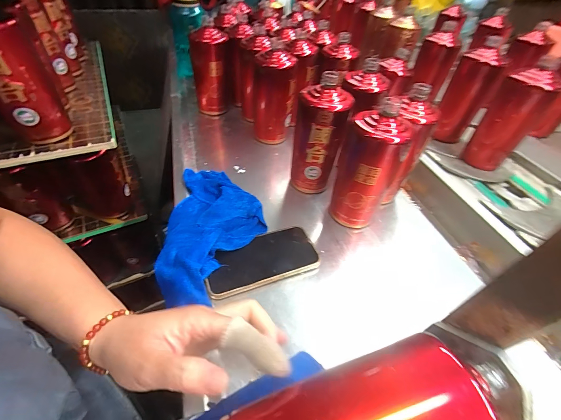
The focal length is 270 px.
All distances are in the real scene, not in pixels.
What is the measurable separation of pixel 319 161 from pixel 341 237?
0.13m

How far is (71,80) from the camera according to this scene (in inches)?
22.62

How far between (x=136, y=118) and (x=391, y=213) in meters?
1.90

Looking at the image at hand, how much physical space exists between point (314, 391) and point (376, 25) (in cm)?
82.8

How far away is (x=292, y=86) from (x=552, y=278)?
48.6cm

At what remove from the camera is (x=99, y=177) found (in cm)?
55.3

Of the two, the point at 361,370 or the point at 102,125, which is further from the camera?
the point at 102,125

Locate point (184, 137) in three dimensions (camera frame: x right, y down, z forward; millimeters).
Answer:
(-208, -157, 585)

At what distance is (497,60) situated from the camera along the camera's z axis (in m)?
0.47

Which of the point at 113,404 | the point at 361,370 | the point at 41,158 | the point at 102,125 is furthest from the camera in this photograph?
the point at 102,125

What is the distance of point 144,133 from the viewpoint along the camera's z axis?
71.06 inches

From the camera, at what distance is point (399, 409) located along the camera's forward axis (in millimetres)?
173

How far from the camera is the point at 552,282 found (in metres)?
0.16

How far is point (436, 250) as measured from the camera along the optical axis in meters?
0.66

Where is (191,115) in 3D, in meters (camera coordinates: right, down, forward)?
(-0.220, -0.233, 0.664)

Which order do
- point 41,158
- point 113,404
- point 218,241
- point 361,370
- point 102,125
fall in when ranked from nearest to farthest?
point 361,370, point 113,404, point 218,241, point 41,158, point 102,125

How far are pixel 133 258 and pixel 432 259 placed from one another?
77.3 cm

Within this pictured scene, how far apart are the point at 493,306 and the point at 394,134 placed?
0.21 metres

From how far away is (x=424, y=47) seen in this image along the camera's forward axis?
56.7cm

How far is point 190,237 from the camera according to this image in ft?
1.27

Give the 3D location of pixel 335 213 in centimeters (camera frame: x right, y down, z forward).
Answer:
(9.0, 0.6, 43.9)

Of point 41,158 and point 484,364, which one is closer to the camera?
point 484,364

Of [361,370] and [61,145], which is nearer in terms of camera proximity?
[361,370]
